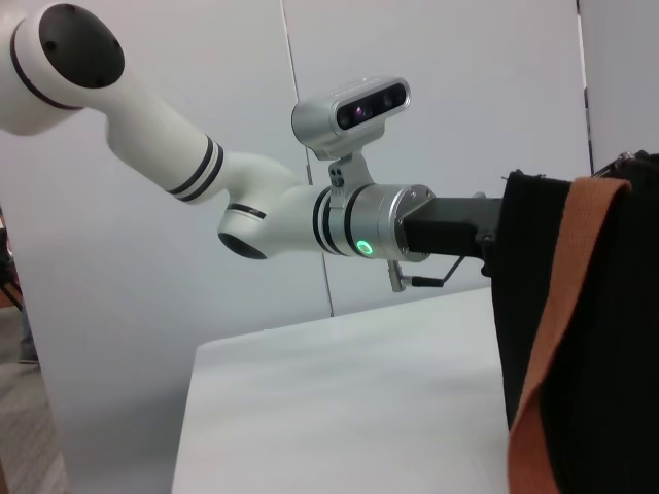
**Question:** The bag located at [597, 310] closer than 20 cm to the lens?
(A) Yes
(B) No
**Answer:** (B)

**Question:** How far from the point at [255, 283] is the bag located at [597, 310]?
(A) 499.0 cm
(B) 124.7 cm
(C) 249.4 cm
(D) 62.3 cm
**Answer:** (D)

**Question:** What's the camera depth reading for the point at [437, 119]?
(A) 225.0 cm
(B) 87.4 cm
(C) 140.3 cm
(D) 361.0 cm
**Answer:** (B)

**Question:** What's the distance from my viewpoint to the point at [487, 310]?
(A) 79.2 cm
(B) 37.1 cm
(C) 17.3 cm
(D) 8.1 cm
**Answer:** (A)

